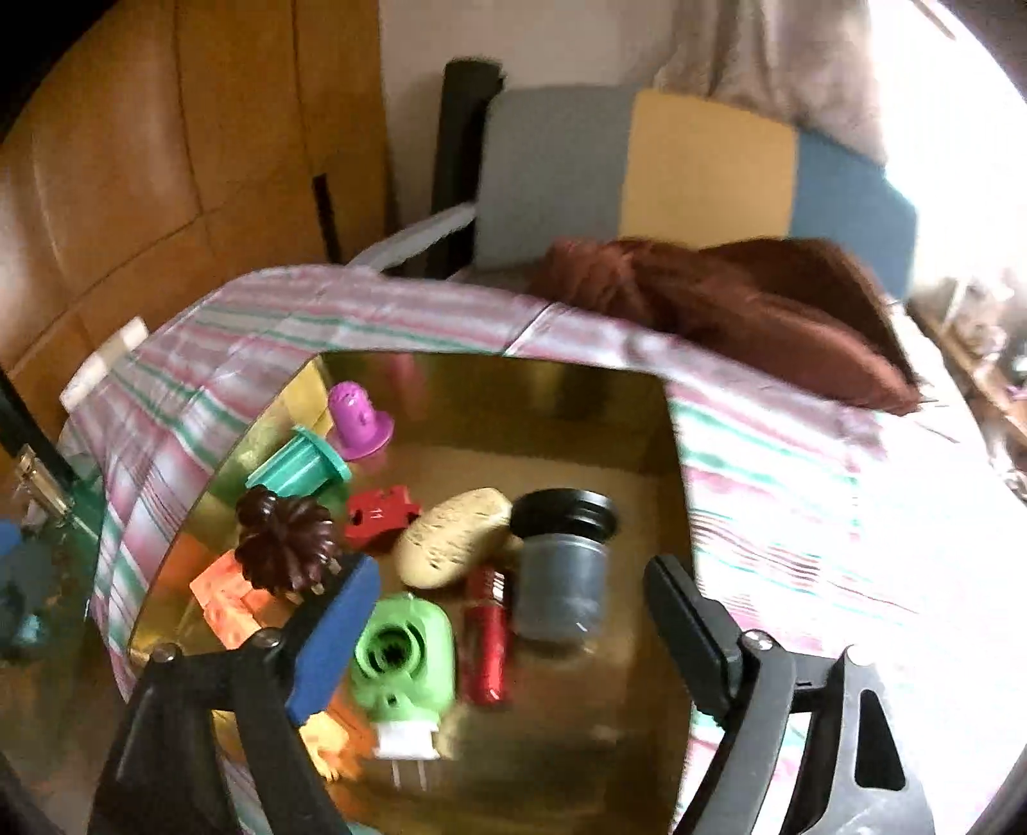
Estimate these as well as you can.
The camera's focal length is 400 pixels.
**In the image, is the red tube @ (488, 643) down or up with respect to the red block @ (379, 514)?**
down

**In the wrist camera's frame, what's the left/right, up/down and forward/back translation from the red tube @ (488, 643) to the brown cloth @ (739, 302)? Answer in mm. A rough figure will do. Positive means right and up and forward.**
253, 245, 182

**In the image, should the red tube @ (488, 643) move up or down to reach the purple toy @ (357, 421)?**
up

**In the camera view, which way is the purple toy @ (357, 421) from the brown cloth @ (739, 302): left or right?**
left

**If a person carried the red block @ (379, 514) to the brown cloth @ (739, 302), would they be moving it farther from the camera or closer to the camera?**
farther

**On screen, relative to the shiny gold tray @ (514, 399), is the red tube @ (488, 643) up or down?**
down

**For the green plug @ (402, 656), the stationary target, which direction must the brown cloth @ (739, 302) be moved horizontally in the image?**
left

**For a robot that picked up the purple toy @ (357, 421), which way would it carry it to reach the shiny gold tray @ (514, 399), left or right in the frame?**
right

